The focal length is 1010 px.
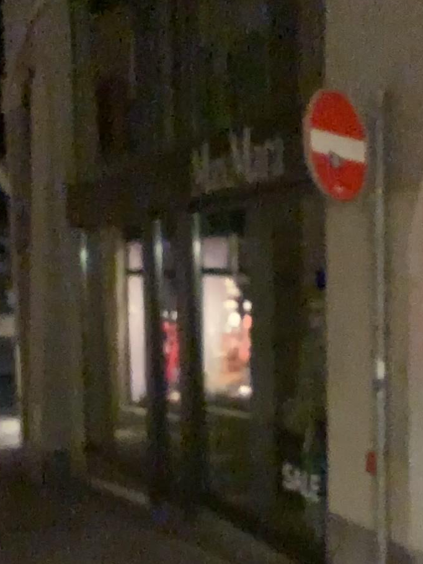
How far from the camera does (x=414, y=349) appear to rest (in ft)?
15.9

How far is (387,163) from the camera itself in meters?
4.99

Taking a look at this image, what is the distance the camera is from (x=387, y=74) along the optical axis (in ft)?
16.1

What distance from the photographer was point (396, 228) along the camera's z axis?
487 centimetres
